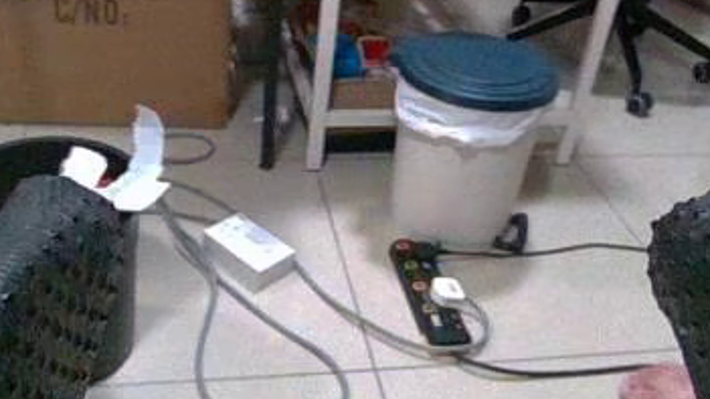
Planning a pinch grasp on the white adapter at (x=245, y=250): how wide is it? Somewhere near 0.09 m.
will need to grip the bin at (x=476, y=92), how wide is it Roughly 0.22 m.
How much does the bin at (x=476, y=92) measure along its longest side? Approximately 0.35 m.
